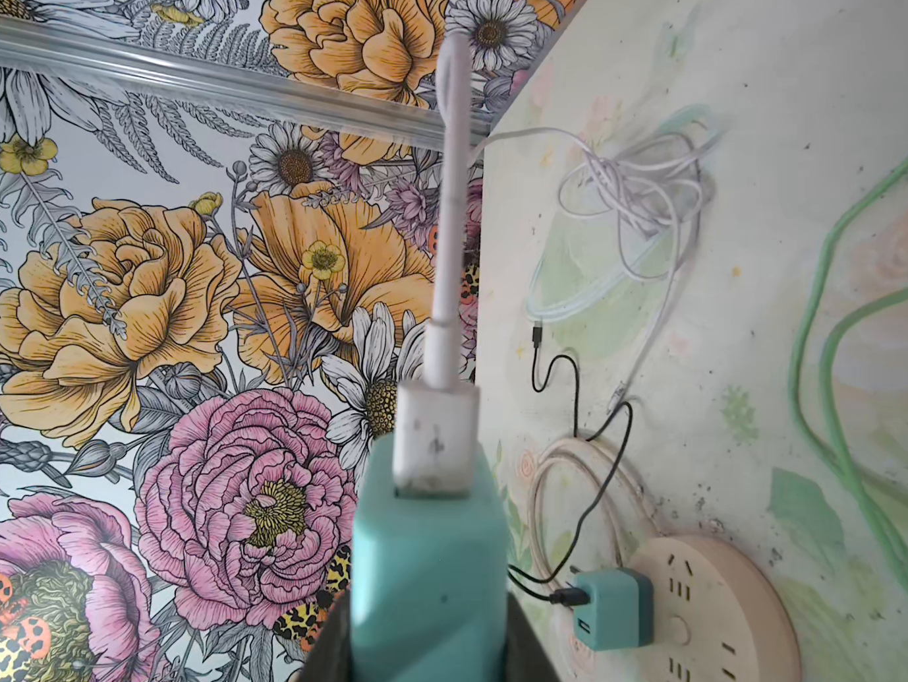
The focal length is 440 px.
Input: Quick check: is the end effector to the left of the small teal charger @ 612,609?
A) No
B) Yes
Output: B) Yes
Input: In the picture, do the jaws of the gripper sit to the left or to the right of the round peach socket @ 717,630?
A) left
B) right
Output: A) left
